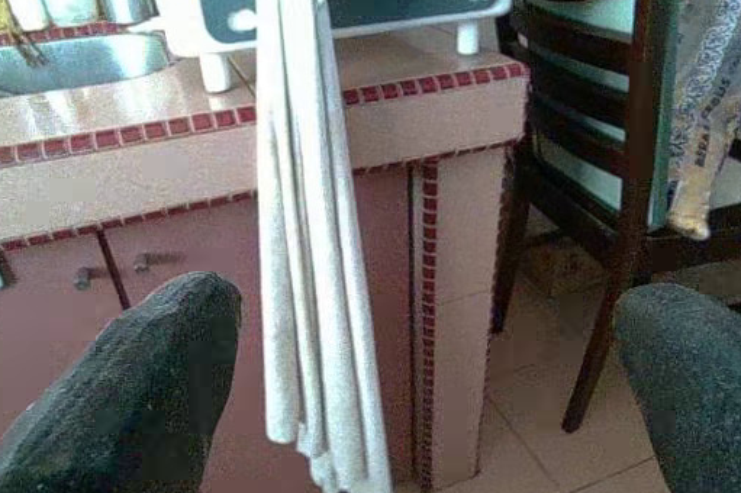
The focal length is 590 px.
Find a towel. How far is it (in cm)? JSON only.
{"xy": [324, 409], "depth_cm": 68.7}
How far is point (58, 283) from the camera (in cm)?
59.2
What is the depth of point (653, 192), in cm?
79.7
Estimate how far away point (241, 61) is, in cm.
59.7
